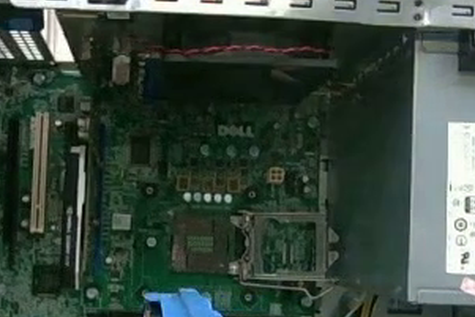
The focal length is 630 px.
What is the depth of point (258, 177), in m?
0.459
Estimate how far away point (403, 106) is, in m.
0.333
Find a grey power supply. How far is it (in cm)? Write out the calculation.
Location: (442, 147)
Endpoints: (444, 303), (450, 41)
Apparent span = sqrt((450 - 444)^2 + (303 - 41)^2) = 262 px
Real span: about 13.5 cm
Distance from the camera = focal length * real span / apparent span = 630 * 13.5 / 262 = 32.5 cm
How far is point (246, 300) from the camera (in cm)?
45.6
